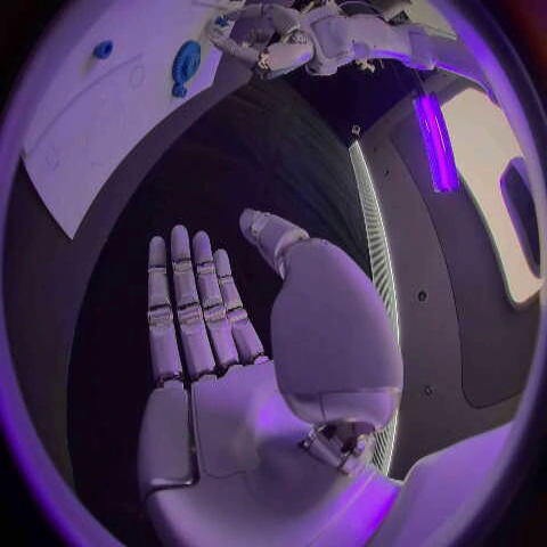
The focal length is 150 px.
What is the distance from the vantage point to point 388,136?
170.8cm

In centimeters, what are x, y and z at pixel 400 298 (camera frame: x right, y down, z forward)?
(139.1, 20.7, 128.1)

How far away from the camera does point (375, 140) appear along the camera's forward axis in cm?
192.9

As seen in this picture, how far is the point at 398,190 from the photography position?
1506 mm

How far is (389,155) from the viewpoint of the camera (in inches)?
65.90

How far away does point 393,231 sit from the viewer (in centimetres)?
150.2

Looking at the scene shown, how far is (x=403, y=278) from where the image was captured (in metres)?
1.292

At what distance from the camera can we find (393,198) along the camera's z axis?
1.558 metres

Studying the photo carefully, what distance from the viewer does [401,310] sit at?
124.0 cm

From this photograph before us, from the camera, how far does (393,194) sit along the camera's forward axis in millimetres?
1563
